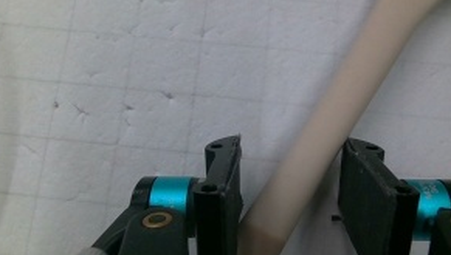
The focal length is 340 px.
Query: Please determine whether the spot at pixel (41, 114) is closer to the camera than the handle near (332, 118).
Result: nope
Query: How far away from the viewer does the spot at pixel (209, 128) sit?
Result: That's 11.6 cm.
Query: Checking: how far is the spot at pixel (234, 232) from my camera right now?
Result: I'd say 8.1 cm.
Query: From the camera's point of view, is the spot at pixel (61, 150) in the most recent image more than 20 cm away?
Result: nope
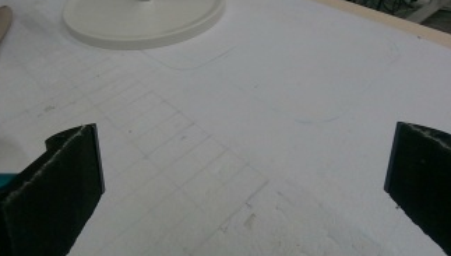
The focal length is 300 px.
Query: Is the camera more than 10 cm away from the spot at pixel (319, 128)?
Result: yep
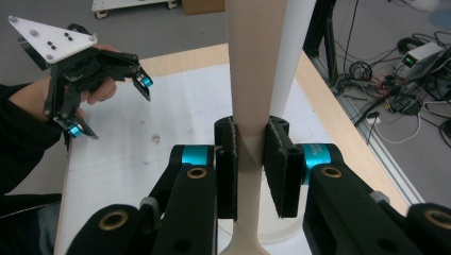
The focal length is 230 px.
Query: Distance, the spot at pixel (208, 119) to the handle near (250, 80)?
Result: It comes to 41.4 cm.
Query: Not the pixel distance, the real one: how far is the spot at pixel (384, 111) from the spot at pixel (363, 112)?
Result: 13.2 cm
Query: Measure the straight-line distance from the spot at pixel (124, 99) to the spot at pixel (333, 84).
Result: Estimated: 124.3 cm.
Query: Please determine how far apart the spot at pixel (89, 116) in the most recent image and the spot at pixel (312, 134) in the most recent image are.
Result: It comes to 47.7 cm.
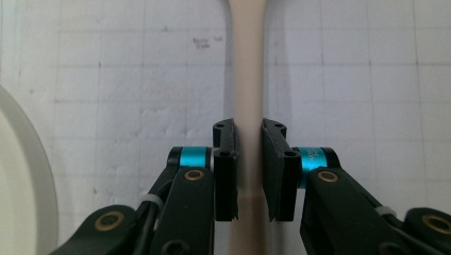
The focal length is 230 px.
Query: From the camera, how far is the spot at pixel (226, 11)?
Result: 12.4 cm from the camera.
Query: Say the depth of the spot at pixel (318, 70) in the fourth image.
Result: Estimated at 11.9 cm.
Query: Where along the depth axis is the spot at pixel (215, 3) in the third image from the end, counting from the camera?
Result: About 37.6 cm.
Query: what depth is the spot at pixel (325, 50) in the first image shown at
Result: It's about 11.8 cm away.
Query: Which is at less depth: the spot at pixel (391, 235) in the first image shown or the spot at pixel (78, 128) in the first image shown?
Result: The spot at pixel (391, 235) in the first image shown is closer.
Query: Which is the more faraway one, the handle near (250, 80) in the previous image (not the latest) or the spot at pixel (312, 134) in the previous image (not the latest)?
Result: I'd go with the spot at pixel (312, 134) in the previous image (not the latest).
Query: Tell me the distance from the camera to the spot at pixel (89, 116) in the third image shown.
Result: Depth: 50.5 cm.
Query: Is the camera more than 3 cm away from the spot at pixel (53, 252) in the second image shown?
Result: yep
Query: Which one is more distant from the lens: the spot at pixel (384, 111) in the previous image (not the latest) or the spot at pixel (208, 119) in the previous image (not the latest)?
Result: the spot at pixel (384, 111) in the previous image (not the latest)
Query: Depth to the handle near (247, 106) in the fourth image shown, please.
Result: Looks like 9.0 cm.
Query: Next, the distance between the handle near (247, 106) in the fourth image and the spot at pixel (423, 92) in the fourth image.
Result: I get 9.6 cm.
